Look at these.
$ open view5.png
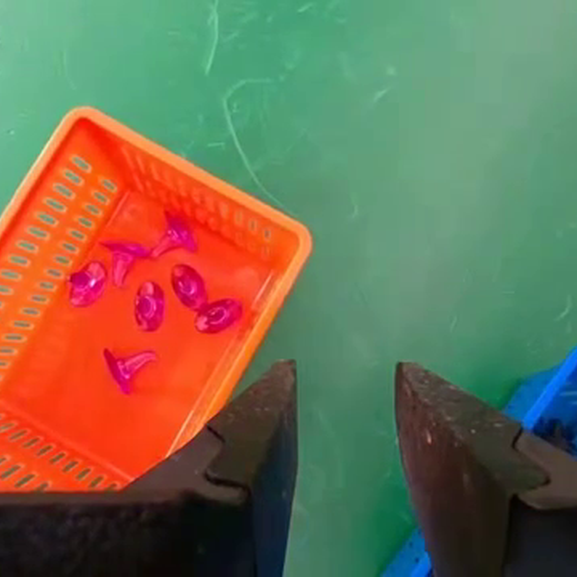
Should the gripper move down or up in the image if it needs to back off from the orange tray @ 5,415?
Up
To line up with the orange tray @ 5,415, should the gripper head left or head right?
Left
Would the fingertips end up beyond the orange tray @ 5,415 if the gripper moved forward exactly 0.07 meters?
No
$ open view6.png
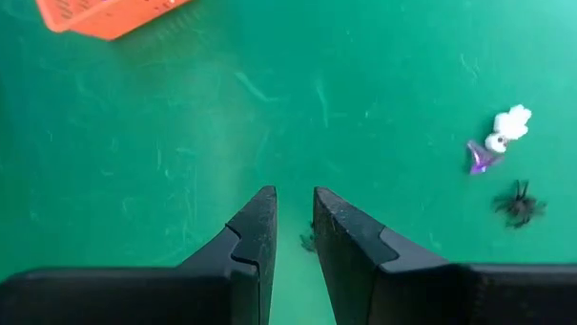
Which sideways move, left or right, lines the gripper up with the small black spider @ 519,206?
Right
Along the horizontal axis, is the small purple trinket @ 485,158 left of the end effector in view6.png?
No
